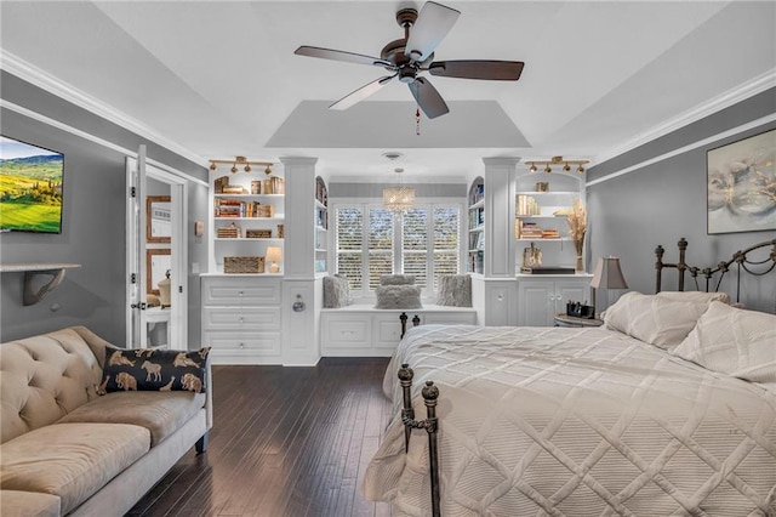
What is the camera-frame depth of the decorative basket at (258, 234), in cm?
528.5
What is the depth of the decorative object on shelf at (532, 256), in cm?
521.5
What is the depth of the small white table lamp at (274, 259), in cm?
518.4
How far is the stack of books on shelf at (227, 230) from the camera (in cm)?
524.2
